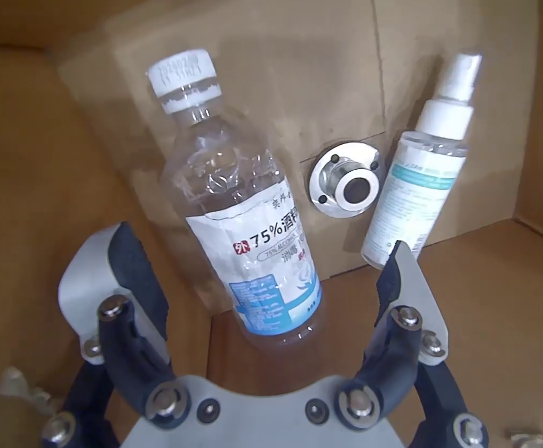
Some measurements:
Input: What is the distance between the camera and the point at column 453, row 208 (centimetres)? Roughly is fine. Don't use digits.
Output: Twenty-one centimetres.
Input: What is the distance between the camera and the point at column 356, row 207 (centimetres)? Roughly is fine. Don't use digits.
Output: Eighteen centimetres.
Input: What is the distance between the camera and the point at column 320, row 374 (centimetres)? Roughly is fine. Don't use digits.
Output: Sixteen centimetres.
